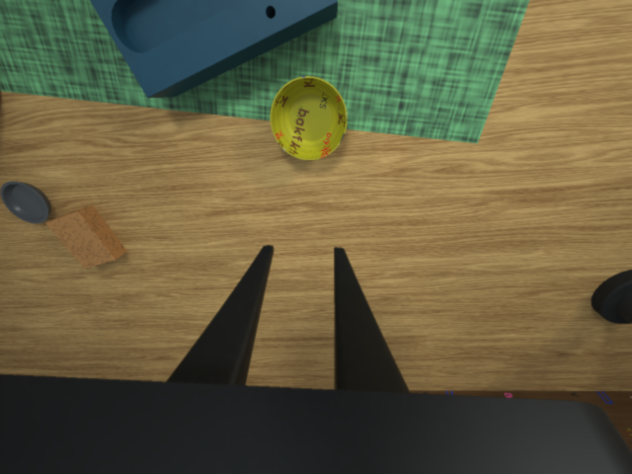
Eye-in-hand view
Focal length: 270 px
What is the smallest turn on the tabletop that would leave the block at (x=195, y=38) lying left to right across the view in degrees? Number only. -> 21
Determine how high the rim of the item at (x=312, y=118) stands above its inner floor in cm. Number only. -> 3.0
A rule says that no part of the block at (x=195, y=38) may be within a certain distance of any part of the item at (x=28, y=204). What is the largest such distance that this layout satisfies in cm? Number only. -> 24.6
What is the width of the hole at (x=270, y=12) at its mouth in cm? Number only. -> 0.9
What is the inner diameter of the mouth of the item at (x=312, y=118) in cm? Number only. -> 7.8
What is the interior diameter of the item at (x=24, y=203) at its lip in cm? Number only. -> 5.6
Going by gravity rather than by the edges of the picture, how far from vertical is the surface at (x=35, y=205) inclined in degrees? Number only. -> 90
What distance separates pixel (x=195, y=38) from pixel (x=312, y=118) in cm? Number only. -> 13.2
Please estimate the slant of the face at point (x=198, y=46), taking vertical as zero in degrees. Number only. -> 90
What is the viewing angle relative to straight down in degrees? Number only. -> 28
